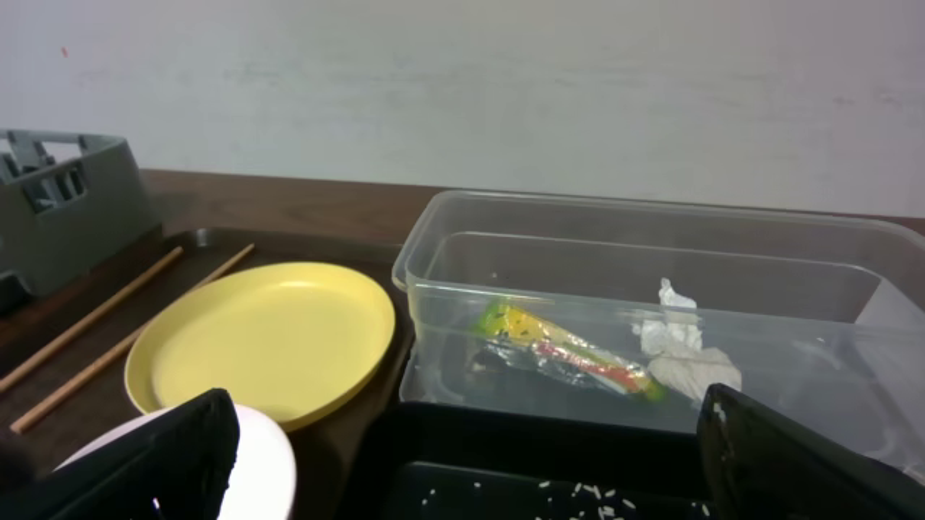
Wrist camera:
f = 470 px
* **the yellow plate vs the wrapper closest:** the wrapper
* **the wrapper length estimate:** 0.11 m
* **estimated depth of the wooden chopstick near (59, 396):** 0.31 m
